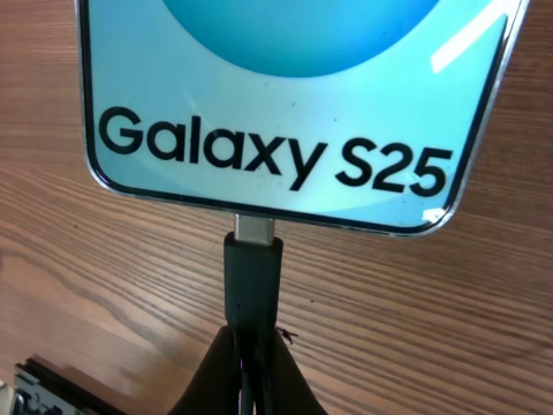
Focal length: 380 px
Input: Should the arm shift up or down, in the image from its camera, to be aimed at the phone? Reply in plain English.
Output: Go up.
